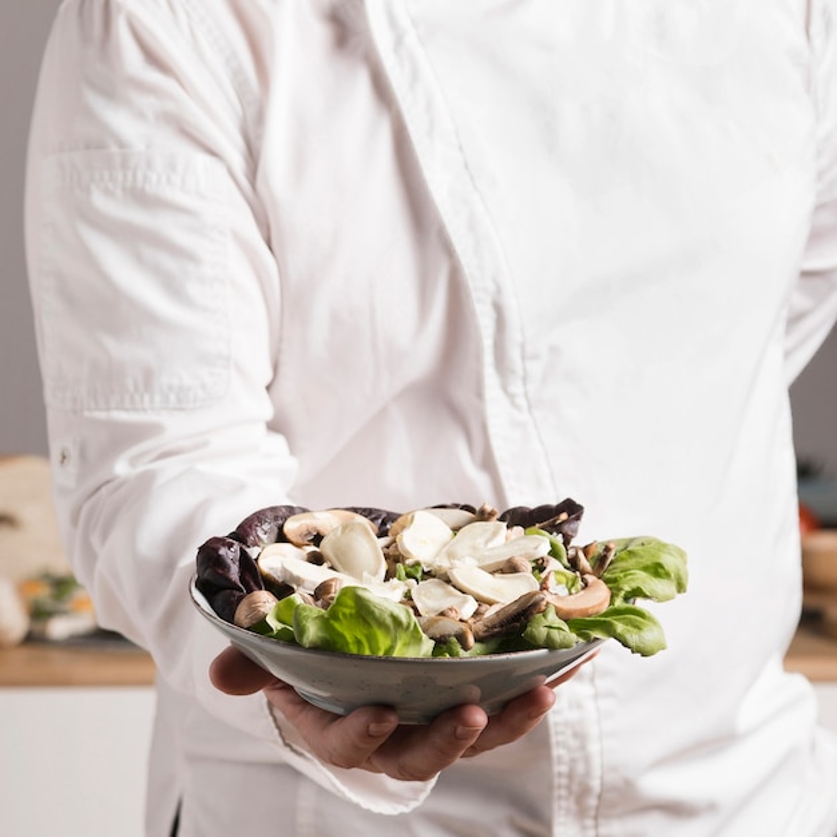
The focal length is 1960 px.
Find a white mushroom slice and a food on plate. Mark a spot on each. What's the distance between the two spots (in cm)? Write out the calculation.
White mushroom slice: pixel (297, 571), depth ≈ 97.8 cm
Food on plate: pixel (436, 579), depth ≈ 98.4 cm
Difference in the image plane ≈ 7.0 cm
Depth difference = 98.4 − 97.8 = 0.6 cm
Straight-line distance = √(difference in the image plane² + depth difference²) = √(7.0² + 0.6²) = 7.0 cm
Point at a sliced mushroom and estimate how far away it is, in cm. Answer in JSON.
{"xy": [320, 524], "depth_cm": 103.5}
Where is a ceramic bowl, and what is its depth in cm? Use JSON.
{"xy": [399, 675], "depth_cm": 89.8}
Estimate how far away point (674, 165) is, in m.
1.321
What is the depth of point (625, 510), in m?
1.290
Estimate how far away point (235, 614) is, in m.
0.951
